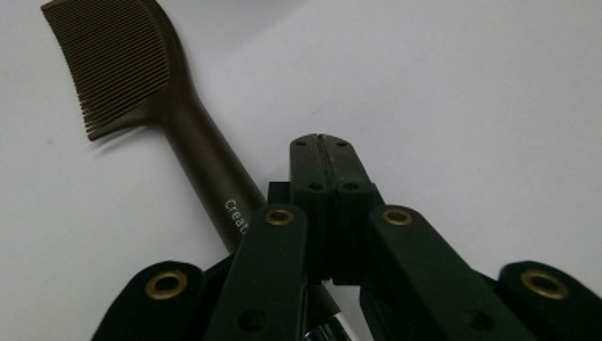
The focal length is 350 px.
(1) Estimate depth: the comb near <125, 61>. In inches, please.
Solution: 5.8in.
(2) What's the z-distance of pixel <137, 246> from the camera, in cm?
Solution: 11.6cm.
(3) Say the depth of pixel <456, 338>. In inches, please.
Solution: 1.8in.
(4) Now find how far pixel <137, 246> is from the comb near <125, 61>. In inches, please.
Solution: 3.3in.
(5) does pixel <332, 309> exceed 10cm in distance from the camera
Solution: Nope.
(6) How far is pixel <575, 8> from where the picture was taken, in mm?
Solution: 176mm.
